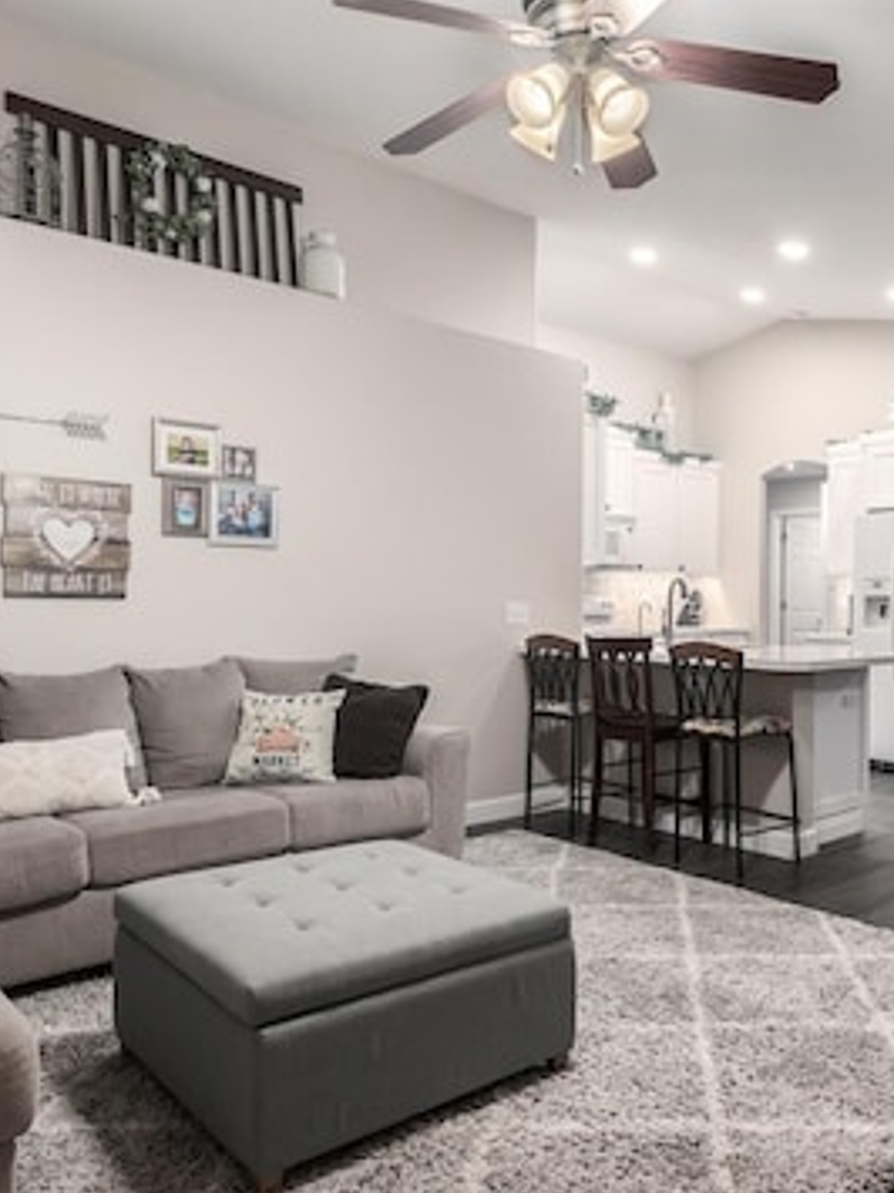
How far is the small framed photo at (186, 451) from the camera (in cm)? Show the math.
Opposite edges: (151, 448), (221, 448)
Real size ≈ 28.5 cm
Apparent size = 221 - 151 = 70 px
Focal length ≈ 1010 px
Distance from the camera = focal length * real size / apparent size = 1010 * 28.5 / 70 = 411.2 cm
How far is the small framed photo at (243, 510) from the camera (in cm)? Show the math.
Opposite edges: (209, 514), (277, 514)
Real size ≈ 29.1 cm
Apparent size = 277 - 209 = 68 px
Distance from the camera = focal length * real size / apparent size = 1010 * 29.1 / 68 = 432.2 cm
